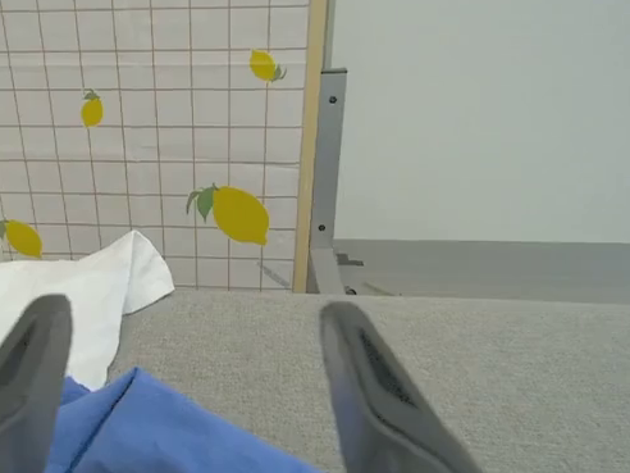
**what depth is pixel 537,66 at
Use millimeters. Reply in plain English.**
The estimated depth of pixel 537,66 from the camera is 1010 millimeters.

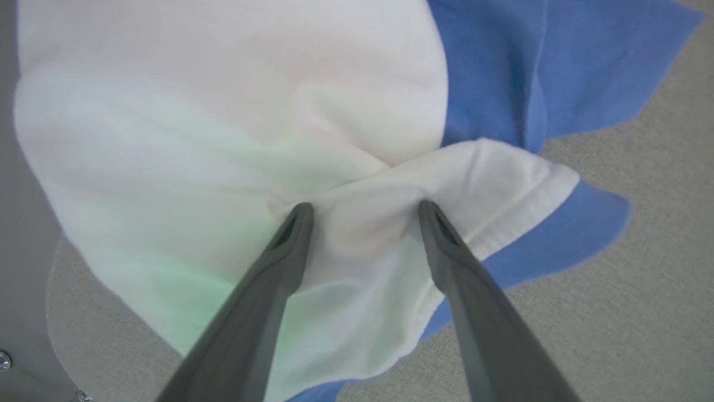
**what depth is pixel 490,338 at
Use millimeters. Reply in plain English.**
The estimated depth of pixel 490,338 from the camera is 67 millimeters.

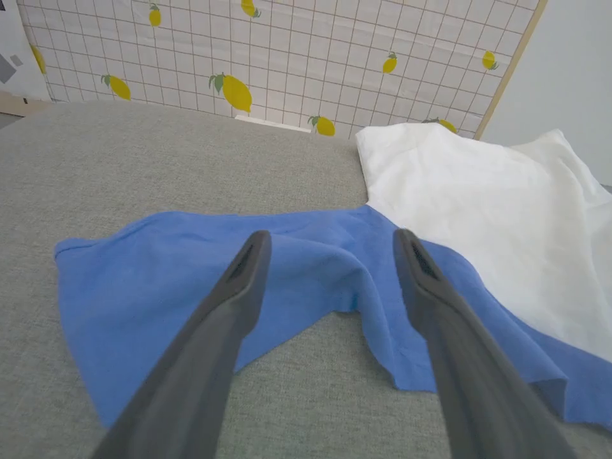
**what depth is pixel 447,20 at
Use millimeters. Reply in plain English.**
The estimated depth of pixel 447,20 from the camera is 685 millimeters.

